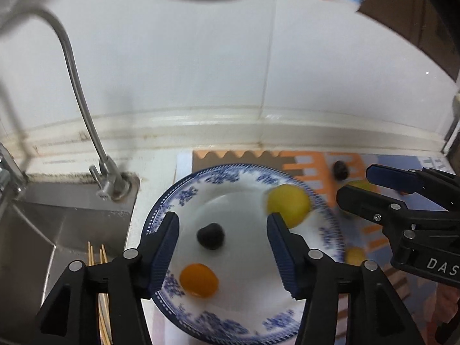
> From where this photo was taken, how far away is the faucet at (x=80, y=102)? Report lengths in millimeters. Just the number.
159
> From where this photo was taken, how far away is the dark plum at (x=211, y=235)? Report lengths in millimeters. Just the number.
181
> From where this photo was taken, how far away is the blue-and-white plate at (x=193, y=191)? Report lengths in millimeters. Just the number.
235
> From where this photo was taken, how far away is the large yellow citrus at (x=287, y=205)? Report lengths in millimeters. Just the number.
183
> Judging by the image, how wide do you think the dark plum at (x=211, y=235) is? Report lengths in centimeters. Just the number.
2.6
